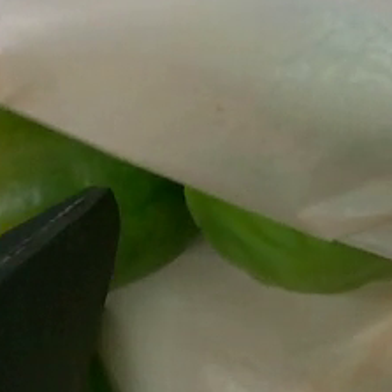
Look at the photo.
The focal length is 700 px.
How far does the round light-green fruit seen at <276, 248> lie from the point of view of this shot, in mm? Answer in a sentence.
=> In this image, the depth of the round light-green fruit seen at <276, 248> is roughly 158 mm.
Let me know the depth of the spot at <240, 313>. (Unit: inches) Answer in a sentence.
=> The spot at <240, 313> appears at a camera distance of 7.8 in.
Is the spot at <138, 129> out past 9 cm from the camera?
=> Yes.
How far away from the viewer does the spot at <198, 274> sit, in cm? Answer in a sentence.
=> The camera is separated from the spot at <198, 274> by 20.7 cm.
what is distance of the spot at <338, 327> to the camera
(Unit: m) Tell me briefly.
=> The depth of the spot at <338, 327> is 0.185 m.
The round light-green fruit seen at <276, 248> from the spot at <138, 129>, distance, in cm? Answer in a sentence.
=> The spot at <138, 129> lies at a distance from the round light-green fruit seen at <276, 248> of about 5.1 cm.
